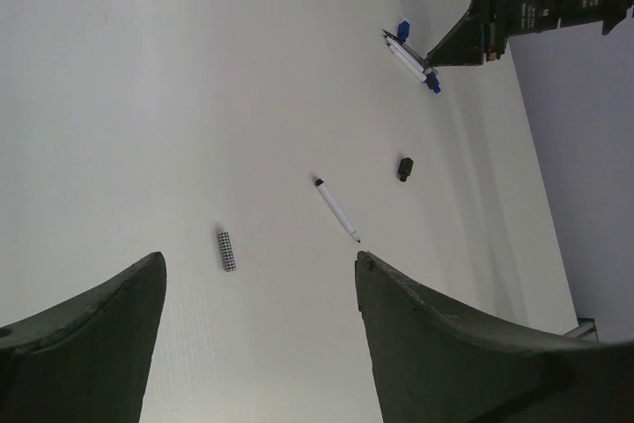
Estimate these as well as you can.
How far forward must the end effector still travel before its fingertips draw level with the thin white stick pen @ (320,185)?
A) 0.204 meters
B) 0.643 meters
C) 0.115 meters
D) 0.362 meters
A) 0.204 meters
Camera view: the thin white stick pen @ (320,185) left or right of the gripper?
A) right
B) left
A) right
